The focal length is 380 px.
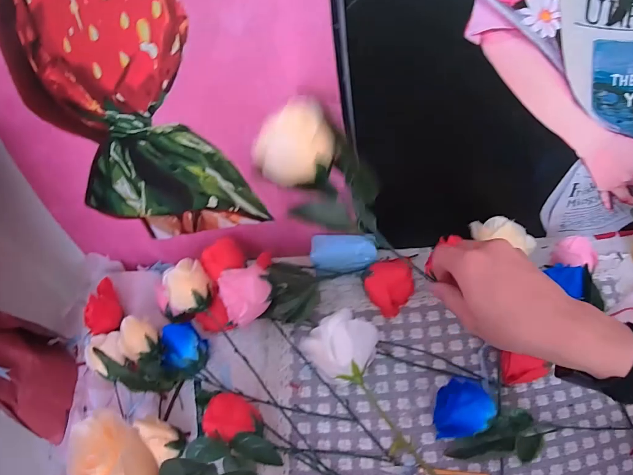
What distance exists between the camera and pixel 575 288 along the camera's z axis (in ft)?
1.06

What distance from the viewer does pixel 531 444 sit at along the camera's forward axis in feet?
0.85

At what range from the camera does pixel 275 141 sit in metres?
0.26

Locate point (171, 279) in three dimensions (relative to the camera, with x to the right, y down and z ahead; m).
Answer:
(-0.164, 0.044, 0.398)

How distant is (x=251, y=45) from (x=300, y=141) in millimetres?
105

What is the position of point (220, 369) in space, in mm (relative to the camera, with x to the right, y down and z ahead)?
(-118, 146, 409)

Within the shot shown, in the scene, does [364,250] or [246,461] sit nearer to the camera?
[246,461]

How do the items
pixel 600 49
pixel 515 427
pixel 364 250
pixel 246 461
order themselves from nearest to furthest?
pixel 600 49 → pixel 515 427 → pixel 246 461 → pixel 364 250

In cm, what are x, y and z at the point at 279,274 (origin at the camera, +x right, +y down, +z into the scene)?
(-4.1, 4.0, 41.2)

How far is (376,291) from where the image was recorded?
1.276ft

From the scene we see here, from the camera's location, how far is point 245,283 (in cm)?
36.9

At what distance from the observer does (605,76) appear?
0.24 meters

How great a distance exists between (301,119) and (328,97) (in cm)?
7.4

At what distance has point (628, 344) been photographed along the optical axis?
0.18 metres

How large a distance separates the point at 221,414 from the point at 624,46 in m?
0.50

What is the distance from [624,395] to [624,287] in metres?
0.25

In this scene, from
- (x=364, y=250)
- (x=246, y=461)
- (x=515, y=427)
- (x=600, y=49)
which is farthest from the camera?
(x=364, y=250)

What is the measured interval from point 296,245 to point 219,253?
13.4 centimetres

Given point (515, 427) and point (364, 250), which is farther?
point (364, 250)

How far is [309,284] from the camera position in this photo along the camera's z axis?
0.41 metres

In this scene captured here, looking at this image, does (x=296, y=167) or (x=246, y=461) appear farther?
(x=246, y=461)

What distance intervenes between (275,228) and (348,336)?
19.3 cm

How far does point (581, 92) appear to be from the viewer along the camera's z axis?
0.26m
